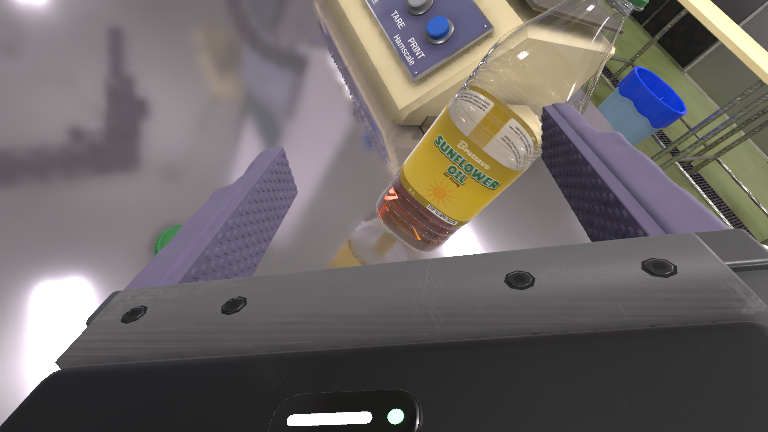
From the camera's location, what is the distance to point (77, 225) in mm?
280

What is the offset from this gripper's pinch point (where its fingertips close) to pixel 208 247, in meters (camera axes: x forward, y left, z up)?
(-0.061, 0.063, -0.037)

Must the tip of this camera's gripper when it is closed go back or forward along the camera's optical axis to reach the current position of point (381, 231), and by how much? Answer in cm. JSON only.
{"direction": "forward", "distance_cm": 21.6}

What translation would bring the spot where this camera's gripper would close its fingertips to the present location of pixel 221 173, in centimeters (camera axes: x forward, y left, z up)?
(17.1, 15.0, 0.8)

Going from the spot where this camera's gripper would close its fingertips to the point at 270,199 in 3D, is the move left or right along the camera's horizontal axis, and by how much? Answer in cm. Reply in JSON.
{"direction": "left", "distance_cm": 5.7}

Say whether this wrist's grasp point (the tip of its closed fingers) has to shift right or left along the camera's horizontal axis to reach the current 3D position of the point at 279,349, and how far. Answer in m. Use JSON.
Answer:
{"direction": "left", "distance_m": 0.028}

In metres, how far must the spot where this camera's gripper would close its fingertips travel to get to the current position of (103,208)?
0.24

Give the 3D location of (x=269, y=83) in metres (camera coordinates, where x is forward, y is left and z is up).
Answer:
(0.444, 0.122, 0.141)

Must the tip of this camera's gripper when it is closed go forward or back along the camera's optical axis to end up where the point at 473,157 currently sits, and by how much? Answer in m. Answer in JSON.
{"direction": "forward", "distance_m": 0.129}

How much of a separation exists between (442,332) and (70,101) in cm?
38.5

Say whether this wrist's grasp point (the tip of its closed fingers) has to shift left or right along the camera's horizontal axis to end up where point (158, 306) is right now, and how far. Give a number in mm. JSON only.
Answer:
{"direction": "left", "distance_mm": 55}

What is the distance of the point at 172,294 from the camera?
83mm

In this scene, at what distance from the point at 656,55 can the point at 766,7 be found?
1.01 meters

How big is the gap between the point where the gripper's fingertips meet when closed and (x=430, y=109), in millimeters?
335

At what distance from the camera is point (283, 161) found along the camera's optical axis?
0.18 metres

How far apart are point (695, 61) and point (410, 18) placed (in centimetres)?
595.1

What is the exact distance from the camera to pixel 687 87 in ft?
15.71

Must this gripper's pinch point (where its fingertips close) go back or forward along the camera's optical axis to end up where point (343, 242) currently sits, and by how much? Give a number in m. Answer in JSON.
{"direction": "forward", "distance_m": 0.188}

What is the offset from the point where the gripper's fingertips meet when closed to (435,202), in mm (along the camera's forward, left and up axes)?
(170, -32, -16)

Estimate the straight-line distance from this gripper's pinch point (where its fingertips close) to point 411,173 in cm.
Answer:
17.0
